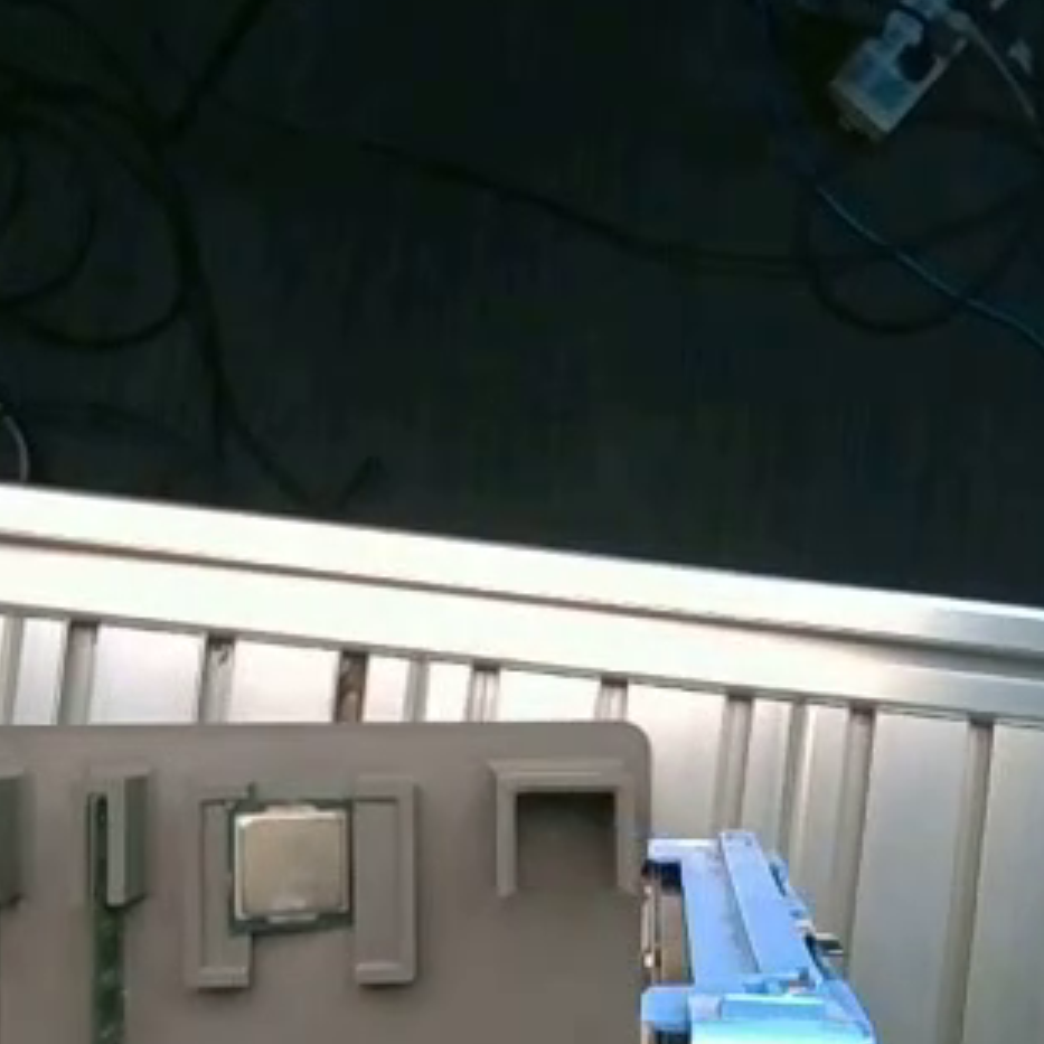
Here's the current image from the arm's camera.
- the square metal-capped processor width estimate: 32 millimetres
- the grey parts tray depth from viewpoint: 390 millimetres
